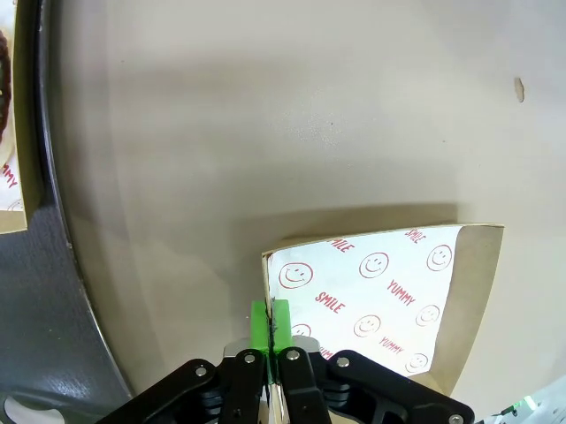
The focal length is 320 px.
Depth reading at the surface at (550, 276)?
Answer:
208 millimetres.
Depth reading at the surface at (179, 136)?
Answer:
144 millimetres.
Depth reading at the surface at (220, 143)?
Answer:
147 millimetres.
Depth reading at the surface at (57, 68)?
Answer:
123 millimetres.
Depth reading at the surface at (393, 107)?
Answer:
150 millimetres.
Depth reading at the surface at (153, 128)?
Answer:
141 millimetres.
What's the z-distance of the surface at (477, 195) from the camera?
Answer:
172 millimetres.
